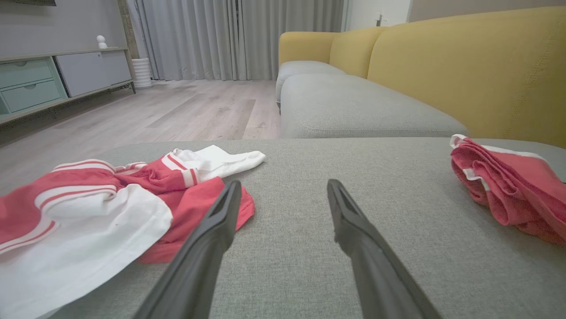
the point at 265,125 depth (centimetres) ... 164.9
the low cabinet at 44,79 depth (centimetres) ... 146.4
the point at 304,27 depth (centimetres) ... 320.3
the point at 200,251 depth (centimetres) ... 6.7
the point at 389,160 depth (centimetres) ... 33.7
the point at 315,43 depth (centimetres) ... 252.1
